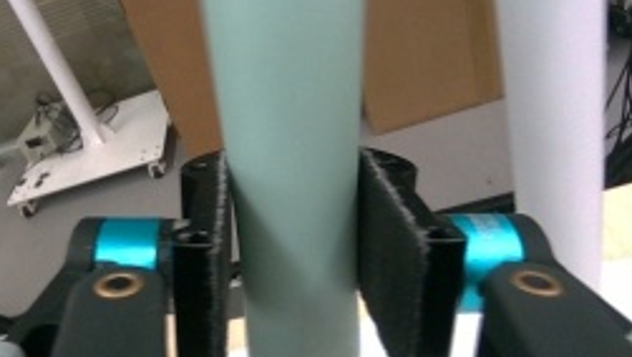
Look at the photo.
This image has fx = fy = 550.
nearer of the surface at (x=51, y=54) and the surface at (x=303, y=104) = surface at (x=303, y=104)
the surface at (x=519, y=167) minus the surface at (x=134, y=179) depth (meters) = -1.97
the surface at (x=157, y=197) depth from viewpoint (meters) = 1.97
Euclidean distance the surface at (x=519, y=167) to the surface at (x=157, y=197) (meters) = 1.94
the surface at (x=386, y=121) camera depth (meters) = 2.02
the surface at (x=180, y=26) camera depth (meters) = 1.76
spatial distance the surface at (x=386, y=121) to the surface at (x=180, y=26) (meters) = 0.80
